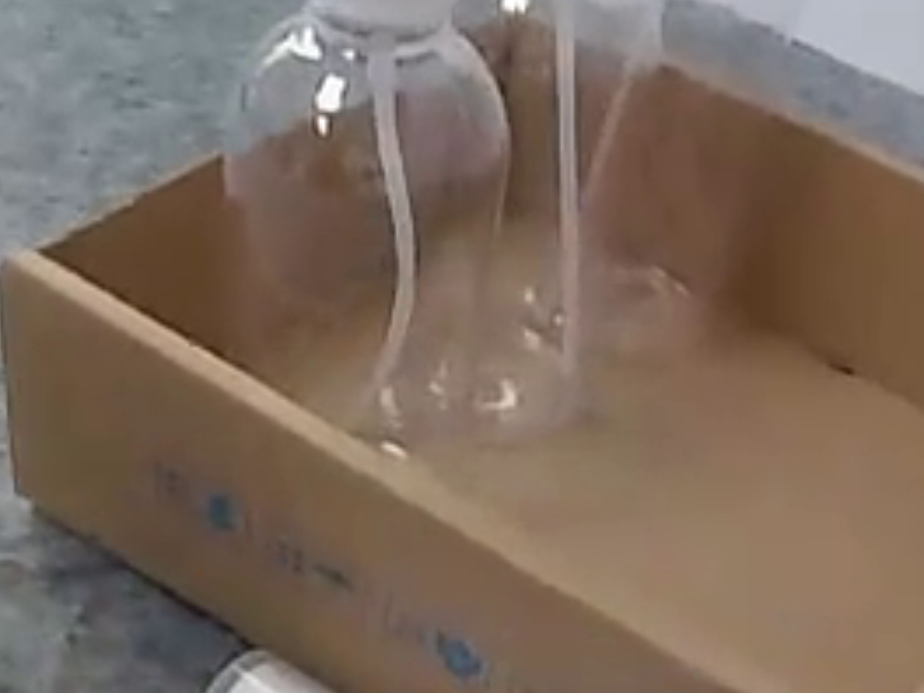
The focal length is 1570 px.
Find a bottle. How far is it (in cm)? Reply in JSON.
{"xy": [369, 148], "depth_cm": 23.4}
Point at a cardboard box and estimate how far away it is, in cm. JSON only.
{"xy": [789, 533], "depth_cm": 31.7}
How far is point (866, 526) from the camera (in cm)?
32.3
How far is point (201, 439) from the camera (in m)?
0.25
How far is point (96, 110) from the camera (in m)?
0.37
